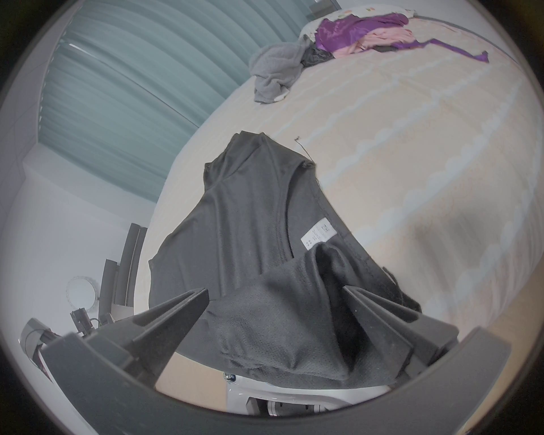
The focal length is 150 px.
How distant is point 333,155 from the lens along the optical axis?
159mm

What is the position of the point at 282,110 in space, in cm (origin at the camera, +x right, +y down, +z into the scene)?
(2.3, -23.2, 27.6)

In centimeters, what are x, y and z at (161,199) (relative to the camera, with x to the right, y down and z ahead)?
(-72.1, -11.7, 81.9)

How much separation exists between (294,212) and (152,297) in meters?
0.516

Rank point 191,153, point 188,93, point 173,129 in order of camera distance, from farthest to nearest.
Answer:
point 173,129 > point 188,93 > point 191,153

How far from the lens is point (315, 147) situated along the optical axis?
18.1 centimetres

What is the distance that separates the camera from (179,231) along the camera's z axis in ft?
1.131

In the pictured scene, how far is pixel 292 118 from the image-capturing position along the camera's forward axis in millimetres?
239

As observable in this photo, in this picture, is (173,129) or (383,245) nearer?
(383,245)

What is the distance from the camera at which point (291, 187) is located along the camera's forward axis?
0.563 ft

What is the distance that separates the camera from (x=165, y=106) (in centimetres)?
107.8

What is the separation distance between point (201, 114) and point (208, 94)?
22.6cm

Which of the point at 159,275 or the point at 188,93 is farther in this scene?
the point at 188,93

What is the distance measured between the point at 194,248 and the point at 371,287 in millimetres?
293

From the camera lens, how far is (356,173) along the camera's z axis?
134 mm

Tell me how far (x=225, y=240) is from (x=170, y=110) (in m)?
1.775

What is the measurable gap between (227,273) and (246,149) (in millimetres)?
233

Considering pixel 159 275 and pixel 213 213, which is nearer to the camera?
pixel 213 213

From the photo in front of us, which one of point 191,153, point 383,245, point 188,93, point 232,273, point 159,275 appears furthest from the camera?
point 188,93

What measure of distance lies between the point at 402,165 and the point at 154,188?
2.754 meters

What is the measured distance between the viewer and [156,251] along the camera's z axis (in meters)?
0.480

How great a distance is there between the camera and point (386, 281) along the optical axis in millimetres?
84

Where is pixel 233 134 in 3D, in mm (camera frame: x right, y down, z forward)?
(-114, -244, 391)
